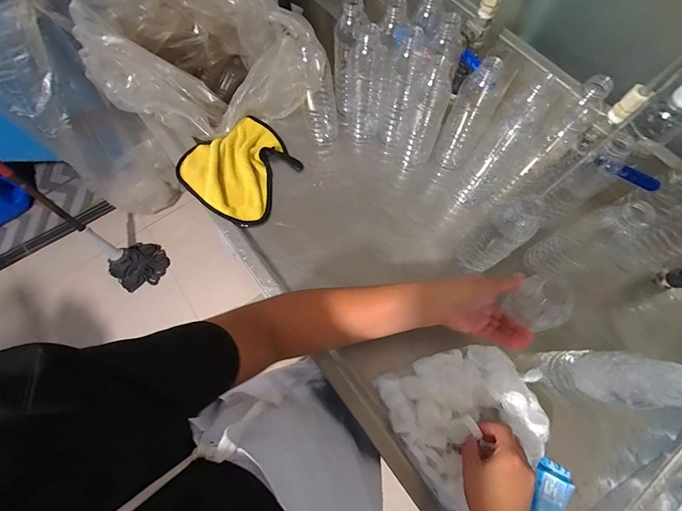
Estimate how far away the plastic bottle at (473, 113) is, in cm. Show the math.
Edges: (498, 57), (440, 171)
Actual span: about 20.8 cm
Apparent span = sqrt((498 - 440)^2 + (171 - 57)^2) = 128 px
Focal length: about 320 px
Depth = focal length * actual span / apparent span = 320 * 20.8 / 128 = 52.0 cm
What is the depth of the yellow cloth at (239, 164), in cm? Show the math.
Edges: (193, 146), (267, 219)
Actual span: about 20.0 cm
Apparent span = sqrt((267 - 193)^2 + (219 - 146)^2) = 104 px
Depth = focal length * actual span / apparent span = 320 * 20.0 / 104 = 61.5 cm
